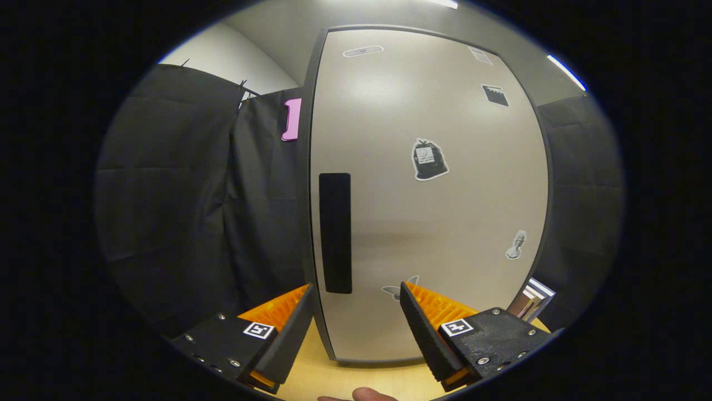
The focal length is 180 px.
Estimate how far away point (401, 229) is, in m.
0.197
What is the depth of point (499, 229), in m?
0.187
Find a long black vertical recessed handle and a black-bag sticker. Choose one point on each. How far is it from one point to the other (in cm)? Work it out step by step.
Long black vertical recessed handle: pixel (335, 233), depth ≈ 19.9 cm
Black-bag sticker: pixel (429, 160), depth ≈ 18.5 cm
Offset in the image plane ≈ 13.8 cm
Depth offset = 19.9 - 18.5 = 1.4 cm
Distance = √(offset in the image plane² + depth offset²) = √(13.8² + 1.4²) = 13.9 cm
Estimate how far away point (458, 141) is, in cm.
17.8
